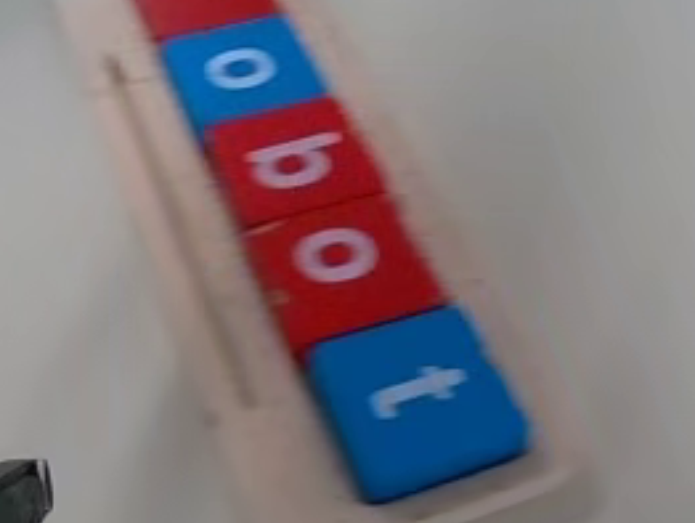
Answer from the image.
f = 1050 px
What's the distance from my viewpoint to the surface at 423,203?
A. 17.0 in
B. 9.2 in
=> B
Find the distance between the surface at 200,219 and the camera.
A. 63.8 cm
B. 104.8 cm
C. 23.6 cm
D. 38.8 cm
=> C
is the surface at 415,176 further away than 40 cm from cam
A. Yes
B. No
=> B
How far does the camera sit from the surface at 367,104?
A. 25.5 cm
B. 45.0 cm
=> A
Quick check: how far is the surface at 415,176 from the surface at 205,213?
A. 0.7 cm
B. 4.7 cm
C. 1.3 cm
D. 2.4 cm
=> B
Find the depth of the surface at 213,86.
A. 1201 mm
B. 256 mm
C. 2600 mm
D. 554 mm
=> B
